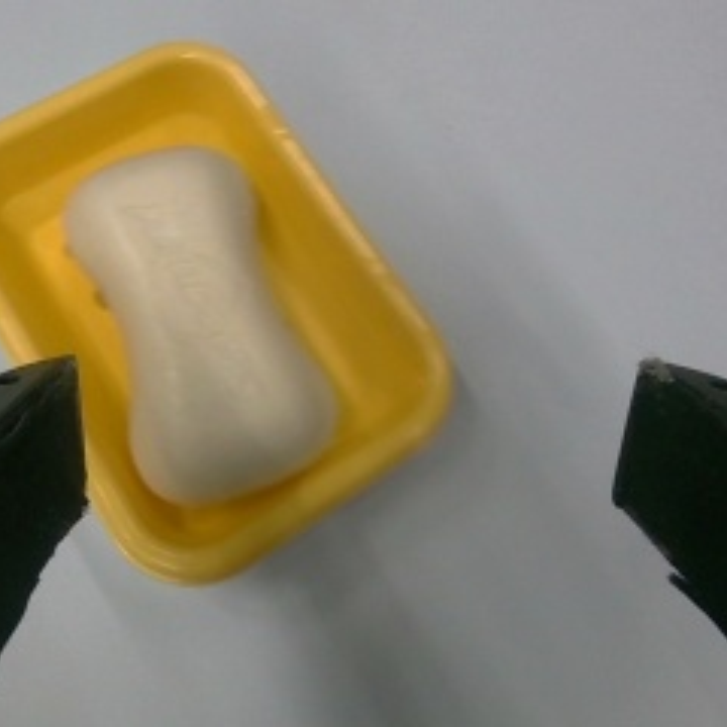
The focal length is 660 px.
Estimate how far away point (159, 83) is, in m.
0.184
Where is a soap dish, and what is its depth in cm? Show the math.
Pixel: (180, 98)
Edge pixels: (61, 95), (323, 513)
Size in pixels = √((323 - 61)² + (513 - 95)²) = 493 px
Real size ≈ 12.8 cm
Distance = focal length · real size / size in pixels = 660 · 12.8 / 493 = 17.1 cm
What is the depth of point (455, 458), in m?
0.198
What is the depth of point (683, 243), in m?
0.223
